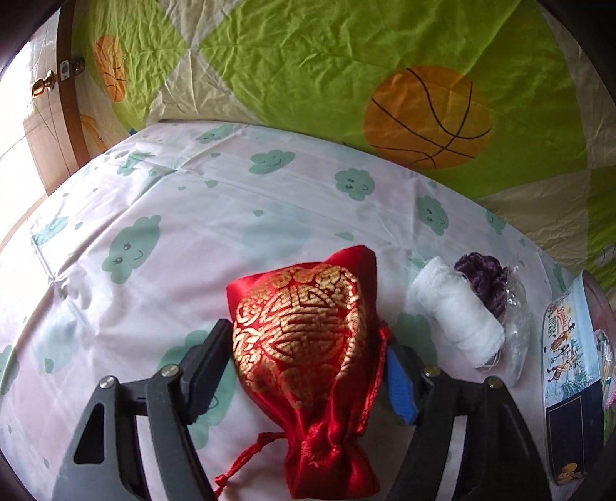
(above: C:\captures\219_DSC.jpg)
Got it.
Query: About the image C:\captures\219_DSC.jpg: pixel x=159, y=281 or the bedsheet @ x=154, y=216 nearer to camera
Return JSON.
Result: {"answer": "pixel x=159, y=281"}
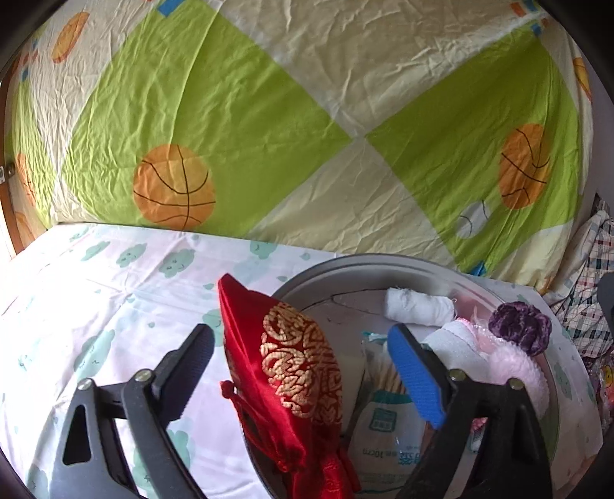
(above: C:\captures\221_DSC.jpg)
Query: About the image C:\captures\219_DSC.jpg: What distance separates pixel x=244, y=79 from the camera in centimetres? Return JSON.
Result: {"answer_cm": 22.4}
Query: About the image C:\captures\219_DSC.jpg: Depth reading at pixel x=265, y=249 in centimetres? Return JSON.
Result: {"answer_cm": 16.2}
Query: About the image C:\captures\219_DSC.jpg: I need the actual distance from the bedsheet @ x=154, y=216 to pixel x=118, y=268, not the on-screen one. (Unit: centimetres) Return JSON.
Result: {"answer_cm": 5.7}
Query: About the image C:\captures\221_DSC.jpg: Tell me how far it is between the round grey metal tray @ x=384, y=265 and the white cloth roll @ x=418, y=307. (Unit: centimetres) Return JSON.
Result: {"answer_cm": 6.1}
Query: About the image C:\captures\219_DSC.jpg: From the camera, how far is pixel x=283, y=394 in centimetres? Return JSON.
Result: {"answer_cm": 7.9}
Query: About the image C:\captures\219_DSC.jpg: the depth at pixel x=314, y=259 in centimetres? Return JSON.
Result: {"answer_cm": 16.1}
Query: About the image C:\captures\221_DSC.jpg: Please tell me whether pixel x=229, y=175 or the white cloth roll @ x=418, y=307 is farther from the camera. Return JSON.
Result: {"answer": "pixel x=229, y=175"}
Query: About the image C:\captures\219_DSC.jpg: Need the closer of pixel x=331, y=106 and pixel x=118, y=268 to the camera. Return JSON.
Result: {"answer": "pixel x=118, y=268"}
